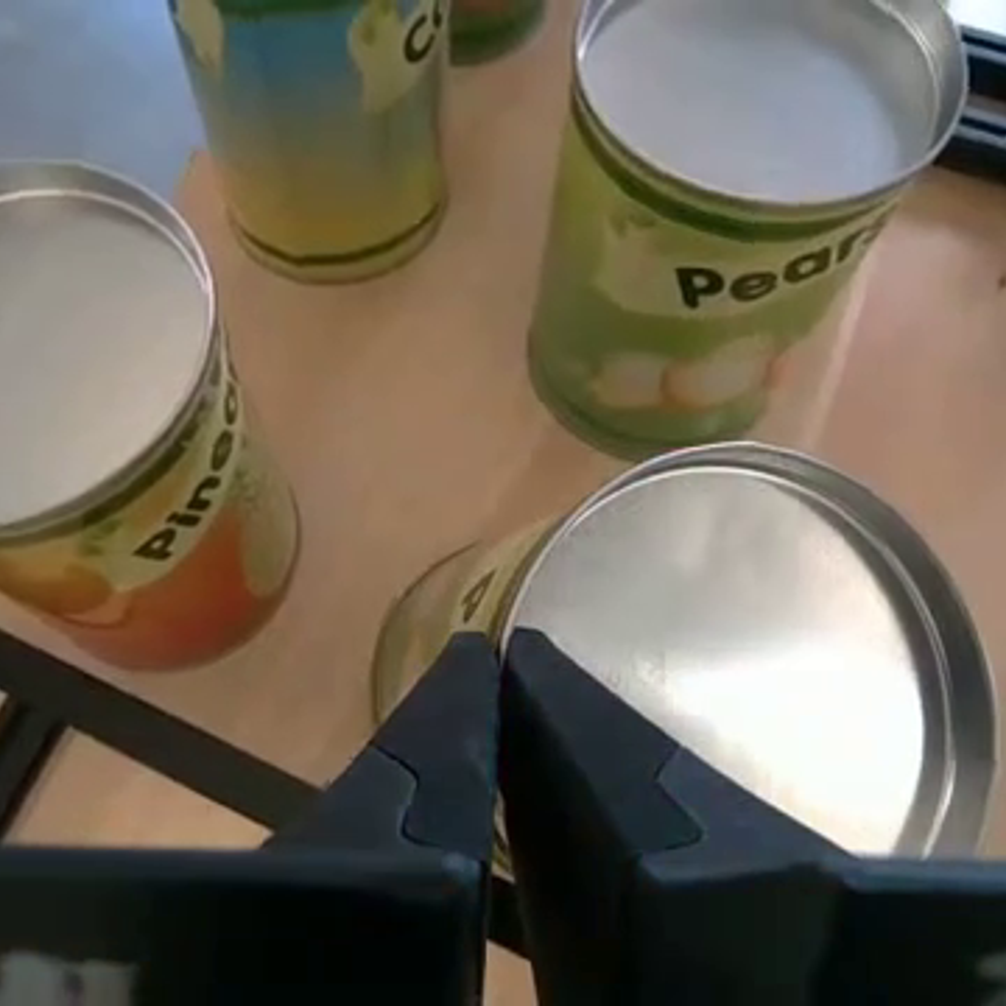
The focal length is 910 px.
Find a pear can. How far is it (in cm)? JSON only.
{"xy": [730, 194], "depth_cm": 15.2}
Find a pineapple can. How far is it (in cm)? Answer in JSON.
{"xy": [34, 420], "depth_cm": 14.1}
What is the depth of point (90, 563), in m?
0.151
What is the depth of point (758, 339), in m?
0.187
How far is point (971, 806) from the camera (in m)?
0.115
